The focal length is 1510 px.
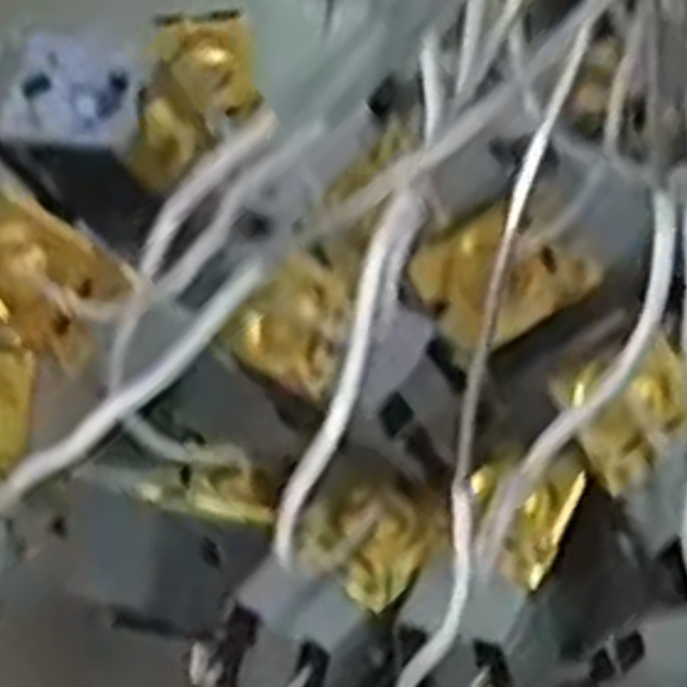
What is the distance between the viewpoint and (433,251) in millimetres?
299

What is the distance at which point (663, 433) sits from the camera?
26.9cm

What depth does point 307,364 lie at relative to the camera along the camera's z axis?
0.935 ft

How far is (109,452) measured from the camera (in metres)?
0.30

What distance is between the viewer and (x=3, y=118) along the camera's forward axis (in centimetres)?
30.5

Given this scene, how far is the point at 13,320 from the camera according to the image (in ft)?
0.97

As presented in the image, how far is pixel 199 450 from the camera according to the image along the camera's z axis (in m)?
0.30

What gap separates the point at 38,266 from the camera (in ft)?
0.97

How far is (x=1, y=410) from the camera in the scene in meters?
0.29
